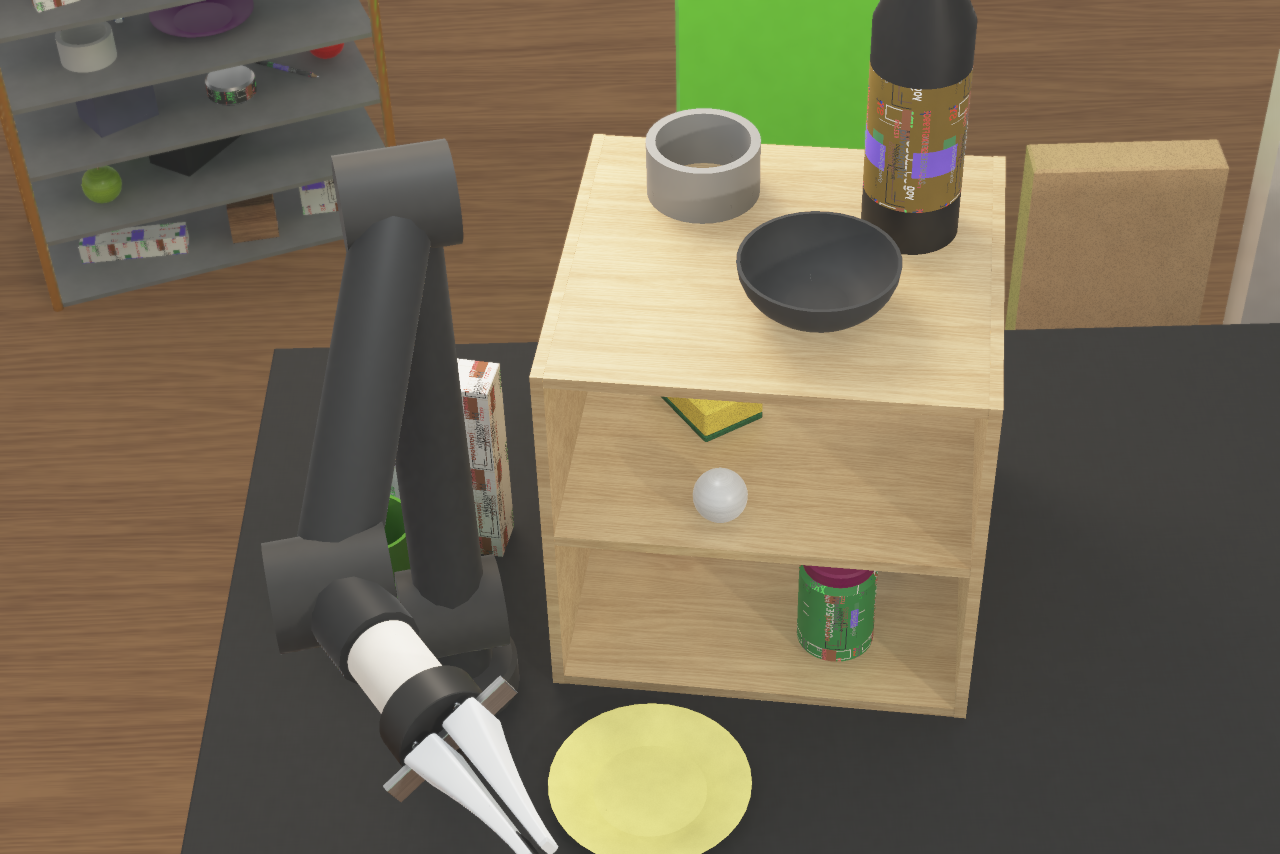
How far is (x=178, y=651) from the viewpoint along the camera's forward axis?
304.9 centimetres

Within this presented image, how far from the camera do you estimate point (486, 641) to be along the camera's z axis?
5.477 ft

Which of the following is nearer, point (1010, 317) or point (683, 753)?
point (683, 753)

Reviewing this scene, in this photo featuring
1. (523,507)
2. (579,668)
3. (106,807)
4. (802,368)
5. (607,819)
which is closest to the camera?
(802,368)

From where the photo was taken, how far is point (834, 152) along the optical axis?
172.9 cm

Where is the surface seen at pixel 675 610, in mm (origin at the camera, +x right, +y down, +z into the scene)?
(30, 157, 1793)

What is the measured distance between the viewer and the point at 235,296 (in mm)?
3668

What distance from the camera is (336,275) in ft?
12.16

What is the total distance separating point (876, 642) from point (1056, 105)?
2.50m

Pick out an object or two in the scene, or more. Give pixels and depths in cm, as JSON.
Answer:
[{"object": "ball", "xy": [720, 495], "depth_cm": 161.1}, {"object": "plate", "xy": [649, 782], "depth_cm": 166.3}]

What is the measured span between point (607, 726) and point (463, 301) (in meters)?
2.02

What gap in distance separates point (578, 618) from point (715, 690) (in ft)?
0.46

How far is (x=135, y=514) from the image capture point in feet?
10.71

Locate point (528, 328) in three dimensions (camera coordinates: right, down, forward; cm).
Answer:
(-19.0, -16.8, 358.2)

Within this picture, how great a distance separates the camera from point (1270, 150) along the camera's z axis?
2757 mm

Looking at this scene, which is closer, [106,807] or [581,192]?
[581,192]

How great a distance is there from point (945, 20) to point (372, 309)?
45.6 centimetres

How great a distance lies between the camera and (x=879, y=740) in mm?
1694
